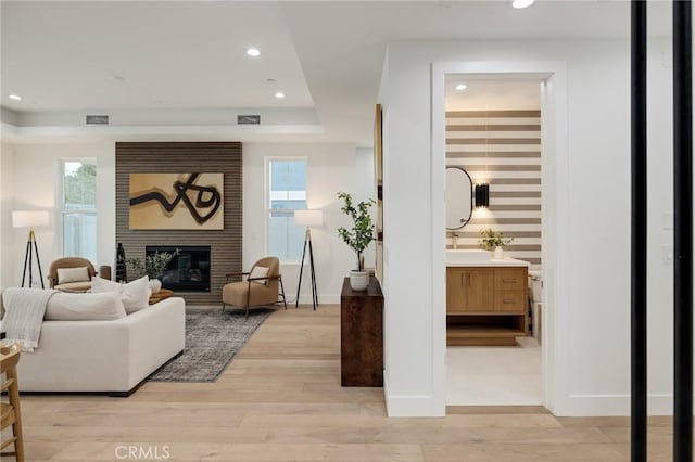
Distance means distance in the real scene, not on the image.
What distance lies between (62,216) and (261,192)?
11.4 feet

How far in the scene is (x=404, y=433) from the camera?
2.48m

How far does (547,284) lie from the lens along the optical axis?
9.14 ft

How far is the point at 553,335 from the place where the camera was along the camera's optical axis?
2.75 m

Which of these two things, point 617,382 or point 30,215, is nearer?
point 617,382

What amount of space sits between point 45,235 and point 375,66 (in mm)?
6588

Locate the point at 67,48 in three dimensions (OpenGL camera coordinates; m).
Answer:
(-2.81, 1.84, -4.00)

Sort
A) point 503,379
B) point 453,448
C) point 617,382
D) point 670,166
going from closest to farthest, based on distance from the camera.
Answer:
point 670,166, point 453,448, point 617,382, point 503,379

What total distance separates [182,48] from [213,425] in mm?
3476

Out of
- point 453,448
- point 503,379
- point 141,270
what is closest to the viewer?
point 453,448

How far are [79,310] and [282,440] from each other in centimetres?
189

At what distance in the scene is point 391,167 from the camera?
8.98 ft

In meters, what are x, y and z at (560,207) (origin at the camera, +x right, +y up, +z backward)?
(1.45, 0.16, -2.71)

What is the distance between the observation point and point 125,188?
6590 mm

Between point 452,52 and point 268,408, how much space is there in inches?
110

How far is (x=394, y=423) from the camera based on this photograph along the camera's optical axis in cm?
260

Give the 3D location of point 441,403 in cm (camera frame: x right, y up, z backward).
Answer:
(63, -117, -269)

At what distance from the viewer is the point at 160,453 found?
7.44ft

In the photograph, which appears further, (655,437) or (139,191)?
(139,191)

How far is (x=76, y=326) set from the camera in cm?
299

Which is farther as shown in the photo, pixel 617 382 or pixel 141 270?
pixel 141 270

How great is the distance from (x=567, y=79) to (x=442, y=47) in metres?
0.88

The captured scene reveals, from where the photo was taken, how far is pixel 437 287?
271cm
